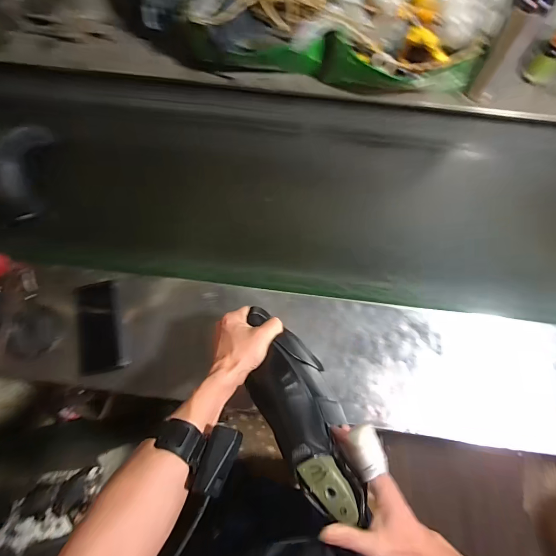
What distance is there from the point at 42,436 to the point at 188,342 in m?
0.979

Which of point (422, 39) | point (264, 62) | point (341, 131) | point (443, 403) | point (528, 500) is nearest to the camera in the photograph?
point (443, 403)

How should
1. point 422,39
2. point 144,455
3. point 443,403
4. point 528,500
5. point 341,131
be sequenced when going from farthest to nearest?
point 528,500 → point 341,131 → point 422,39 → point 443,403 → point 144,455

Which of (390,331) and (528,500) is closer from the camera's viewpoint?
(390,331)

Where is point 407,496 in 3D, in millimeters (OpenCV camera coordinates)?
(485, 815, 1127)

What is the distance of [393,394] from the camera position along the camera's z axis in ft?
1.842

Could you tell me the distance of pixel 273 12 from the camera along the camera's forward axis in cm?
63.9

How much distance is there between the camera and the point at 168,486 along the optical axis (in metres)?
0.329

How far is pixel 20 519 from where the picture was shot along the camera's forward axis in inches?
26.43

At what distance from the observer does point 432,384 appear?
0.567 metres

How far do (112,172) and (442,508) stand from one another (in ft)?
4.865

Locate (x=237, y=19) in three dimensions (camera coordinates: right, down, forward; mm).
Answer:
(-74, -491, 646)

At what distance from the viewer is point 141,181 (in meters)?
0.726

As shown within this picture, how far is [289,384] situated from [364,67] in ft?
2.223

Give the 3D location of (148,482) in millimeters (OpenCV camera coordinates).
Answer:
(-129, 208, 325)

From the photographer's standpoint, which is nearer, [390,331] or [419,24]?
[390,331]

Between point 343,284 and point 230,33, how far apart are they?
1.816ft

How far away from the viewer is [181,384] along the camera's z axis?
576 mm

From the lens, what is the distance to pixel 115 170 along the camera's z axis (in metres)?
0.709

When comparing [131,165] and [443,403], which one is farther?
[131,165]

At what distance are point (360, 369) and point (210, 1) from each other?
75.4 centimetres

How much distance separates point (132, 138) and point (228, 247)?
0.307 m

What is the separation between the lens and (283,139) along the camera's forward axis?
2.856 ft
